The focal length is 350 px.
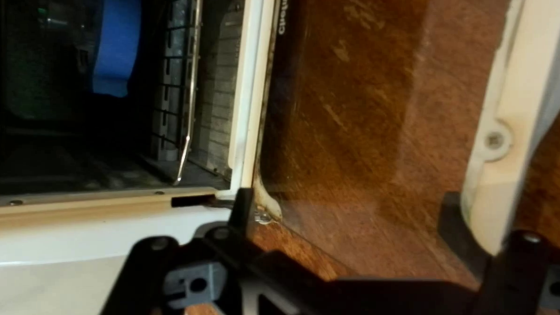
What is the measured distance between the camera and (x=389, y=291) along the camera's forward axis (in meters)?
0.09

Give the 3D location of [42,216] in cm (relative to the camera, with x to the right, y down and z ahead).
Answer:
(-12.2, 3.0, 17.8)

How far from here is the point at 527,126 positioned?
0.385 ft

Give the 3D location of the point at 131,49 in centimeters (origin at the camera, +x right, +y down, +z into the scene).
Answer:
(-11.1, -8.1, 26.1)

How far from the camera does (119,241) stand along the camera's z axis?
20.2cm

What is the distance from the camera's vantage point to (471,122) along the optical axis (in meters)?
0.16

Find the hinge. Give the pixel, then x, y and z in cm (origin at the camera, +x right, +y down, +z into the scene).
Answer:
(262,217), at (-1.2, 4.1, 23.8)

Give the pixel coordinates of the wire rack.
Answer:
(193, 86)

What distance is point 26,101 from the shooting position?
13.65 inches

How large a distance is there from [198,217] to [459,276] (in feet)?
0.52

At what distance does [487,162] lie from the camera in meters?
0.13

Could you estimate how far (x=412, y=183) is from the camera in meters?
0.18

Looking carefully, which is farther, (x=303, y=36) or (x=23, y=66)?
(x=23, y=66)

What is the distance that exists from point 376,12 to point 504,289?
16.8 cm

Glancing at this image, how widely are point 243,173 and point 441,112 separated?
5.45 inches

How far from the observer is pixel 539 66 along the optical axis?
0.12m

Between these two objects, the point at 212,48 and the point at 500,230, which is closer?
the point at 500,230

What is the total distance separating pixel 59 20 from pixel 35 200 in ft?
0.55

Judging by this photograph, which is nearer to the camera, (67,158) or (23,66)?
(67,158)
